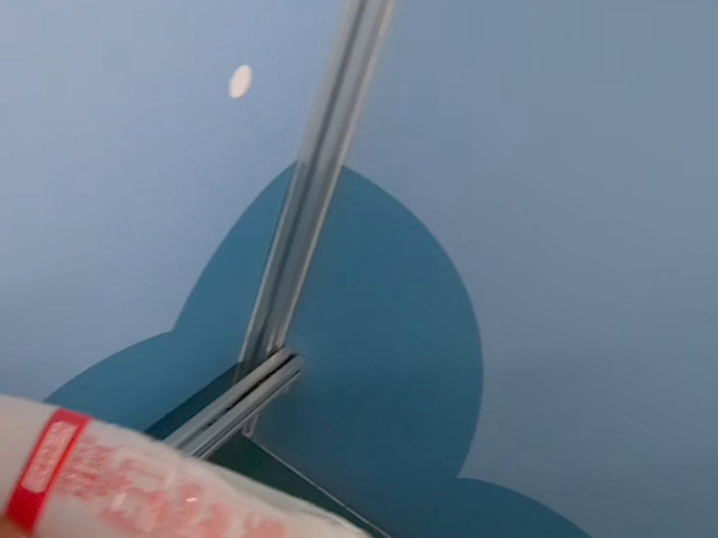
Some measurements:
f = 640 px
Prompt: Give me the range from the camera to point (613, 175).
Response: Estimated at 57.7cm.

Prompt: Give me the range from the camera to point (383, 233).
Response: Estimated at 67.4cm.

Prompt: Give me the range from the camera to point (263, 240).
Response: Estimated at 62.9cm.

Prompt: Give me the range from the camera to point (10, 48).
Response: Estimated at 26.7cm.

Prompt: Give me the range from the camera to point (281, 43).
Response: Estimated at 47.7cm.

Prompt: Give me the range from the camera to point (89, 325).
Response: Estimated at 42.4cm.

